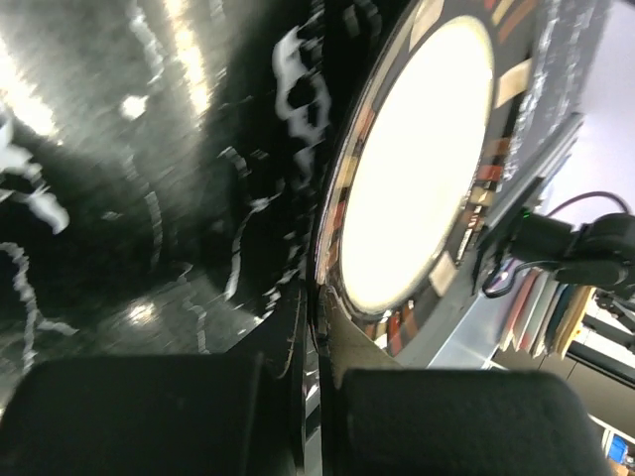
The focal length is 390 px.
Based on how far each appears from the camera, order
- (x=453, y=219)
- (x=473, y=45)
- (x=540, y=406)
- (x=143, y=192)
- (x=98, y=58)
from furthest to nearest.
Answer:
1. (x=453, y=219)
2. (x=473, y=45)
3. (x=143, y=192)
4. (x=98, y=58)
5. (x=540, y=406)

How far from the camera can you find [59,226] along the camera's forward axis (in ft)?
0.311

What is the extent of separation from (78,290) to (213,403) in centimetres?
8.7

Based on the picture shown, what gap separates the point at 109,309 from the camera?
11.4 centimetres

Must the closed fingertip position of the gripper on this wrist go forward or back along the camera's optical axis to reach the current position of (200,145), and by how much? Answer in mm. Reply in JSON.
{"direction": "back", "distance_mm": 32}

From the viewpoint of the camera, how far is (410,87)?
166mm

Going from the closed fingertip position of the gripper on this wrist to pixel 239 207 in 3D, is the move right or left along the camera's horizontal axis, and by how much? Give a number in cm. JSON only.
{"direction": "left", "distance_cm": 2.6}

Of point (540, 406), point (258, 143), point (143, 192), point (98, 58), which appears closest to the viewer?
point (540, 406)

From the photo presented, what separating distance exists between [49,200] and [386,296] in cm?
18.1

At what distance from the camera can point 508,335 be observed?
0.846 meters

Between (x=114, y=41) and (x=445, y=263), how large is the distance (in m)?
0.243

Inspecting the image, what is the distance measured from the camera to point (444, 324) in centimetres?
42.1

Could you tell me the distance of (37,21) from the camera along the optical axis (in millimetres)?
78

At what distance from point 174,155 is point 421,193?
150 mm

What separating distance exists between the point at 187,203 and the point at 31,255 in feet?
0.141

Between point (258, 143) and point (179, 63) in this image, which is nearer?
point (179, 63)

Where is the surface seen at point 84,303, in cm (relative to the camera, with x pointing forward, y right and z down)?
(10.8, -6.6, 1.7)

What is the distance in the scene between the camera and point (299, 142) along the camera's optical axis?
0.149 m

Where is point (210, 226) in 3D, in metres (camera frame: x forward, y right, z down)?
(0.132, -0.037, -0.005)

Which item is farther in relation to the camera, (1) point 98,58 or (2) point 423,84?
(2) point 423,84

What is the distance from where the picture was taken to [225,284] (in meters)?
0.148

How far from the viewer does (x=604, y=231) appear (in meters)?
0.402

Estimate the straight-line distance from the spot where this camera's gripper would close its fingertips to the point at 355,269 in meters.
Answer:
0.053

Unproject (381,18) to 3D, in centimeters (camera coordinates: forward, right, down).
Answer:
(15.8, 2.6, -9.2)

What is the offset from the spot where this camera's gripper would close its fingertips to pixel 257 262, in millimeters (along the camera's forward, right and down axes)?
(8, -23, -11)

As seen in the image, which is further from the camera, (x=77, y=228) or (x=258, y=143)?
(x=258, y=143)

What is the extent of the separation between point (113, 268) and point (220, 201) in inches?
1.54
